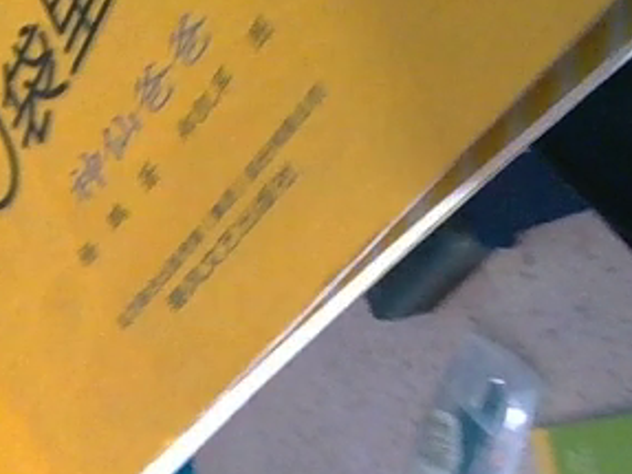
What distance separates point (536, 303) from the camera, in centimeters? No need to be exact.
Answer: It's roughly 32 cm from the lens.
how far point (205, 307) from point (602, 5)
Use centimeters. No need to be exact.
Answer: My estimate is 6 cm.
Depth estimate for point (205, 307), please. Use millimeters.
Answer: About 120 mm.
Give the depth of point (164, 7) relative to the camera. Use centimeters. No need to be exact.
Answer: 12 cm, roughly.
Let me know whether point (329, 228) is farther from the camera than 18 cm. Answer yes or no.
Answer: no
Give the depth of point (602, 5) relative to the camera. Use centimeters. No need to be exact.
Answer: Point (602, 5) sits about 9 cm away.
